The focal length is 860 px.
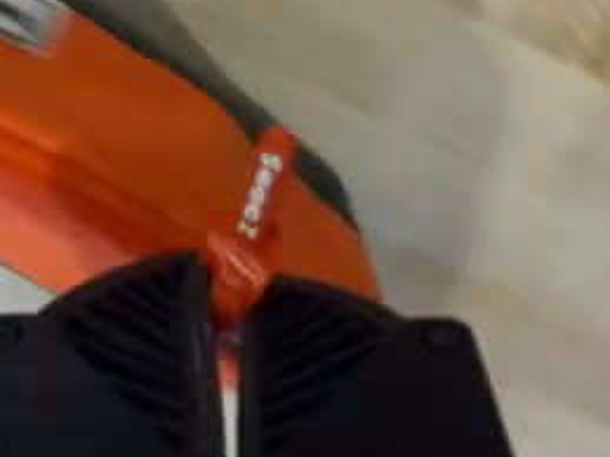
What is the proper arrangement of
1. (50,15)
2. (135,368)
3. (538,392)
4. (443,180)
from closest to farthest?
(135,368) → (50,15) → (443,180) → (538,392)

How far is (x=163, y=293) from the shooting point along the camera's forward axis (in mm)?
177

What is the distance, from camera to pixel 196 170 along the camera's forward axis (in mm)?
229

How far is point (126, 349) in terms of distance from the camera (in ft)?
0.537

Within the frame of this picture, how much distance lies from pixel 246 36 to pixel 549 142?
0.393 ft

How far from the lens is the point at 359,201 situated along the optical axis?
32.9cm

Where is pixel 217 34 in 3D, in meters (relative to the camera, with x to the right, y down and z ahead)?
(-0.030, -0.066, 0.287)

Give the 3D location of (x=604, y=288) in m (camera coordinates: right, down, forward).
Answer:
(0.121, 0.024, 0.366)

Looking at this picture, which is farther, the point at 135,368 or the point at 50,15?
the point at 50,15

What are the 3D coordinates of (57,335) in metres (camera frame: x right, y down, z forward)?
(-0.047, 0.021, 0.161)

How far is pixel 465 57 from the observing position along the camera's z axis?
0.993 feet

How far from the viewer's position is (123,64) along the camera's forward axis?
0.769 ft

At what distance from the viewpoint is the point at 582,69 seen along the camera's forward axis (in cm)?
31.1

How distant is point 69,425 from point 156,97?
0.378 feet

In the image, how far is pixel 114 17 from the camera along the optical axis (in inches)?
11.00

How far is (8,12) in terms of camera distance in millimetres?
220

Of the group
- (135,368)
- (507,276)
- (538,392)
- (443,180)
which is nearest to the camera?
(135,368)

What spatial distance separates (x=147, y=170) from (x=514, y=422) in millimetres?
248

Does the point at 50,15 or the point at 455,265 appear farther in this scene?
the point at 455,265

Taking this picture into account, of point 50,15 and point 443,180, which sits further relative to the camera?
point 443,180

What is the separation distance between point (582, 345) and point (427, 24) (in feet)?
0.544

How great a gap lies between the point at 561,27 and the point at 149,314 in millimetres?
195

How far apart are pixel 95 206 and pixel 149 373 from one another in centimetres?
6.2
